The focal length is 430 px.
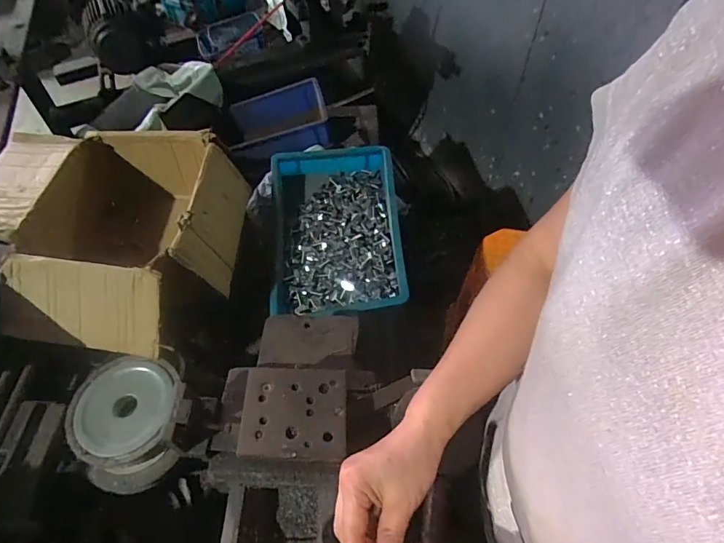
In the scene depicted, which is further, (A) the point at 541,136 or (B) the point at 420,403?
(A) the point at 541,136

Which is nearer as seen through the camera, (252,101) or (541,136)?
(252,101)

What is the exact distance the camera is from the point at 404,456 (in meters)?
0.35

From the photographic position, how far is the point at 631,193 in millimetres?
225

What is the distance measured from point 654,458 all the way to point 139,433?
1.918ft

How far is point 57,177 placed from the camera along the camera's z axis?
712 millimetres

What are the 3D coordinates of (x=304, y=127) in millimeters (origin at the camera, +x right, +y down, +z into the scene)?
(-142, -343, 1017)

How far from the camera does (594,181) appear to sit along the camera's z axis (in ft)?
0.82

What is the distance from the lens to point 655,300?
8.03 inches

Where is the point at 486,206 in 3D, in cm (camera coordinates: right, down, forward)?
(45.5, -24.4, 166.3)

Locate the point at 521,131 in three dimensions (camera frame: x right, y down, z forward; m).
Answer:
(0.469, -0.421, 1.343)

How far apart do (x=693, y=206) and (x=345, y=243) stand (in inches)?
26.31

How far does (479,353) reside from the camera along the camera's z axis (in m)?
0.38

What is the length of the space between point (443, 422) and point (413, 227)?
1.35 meters

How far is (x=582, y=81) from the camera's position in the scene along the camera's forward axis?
1.17 meters

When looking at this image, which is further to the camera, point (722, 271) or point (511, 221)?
point (511, 221)

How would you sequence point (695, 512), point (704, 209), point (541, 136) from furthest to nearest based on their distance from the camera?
point (541, 136) > point (704, 209) > point (695, 512)

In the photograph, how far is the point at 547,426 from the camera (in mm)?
266

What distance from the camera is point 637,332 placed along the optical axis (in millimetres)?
207

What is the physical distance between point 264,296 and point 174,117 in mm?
574

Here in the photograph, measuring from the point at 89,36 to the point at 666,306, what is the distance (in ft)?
4.77

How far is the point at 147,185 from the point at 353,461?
2.454 ft

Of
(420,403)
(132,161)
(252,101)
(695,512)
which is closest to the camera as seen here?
(695,512)
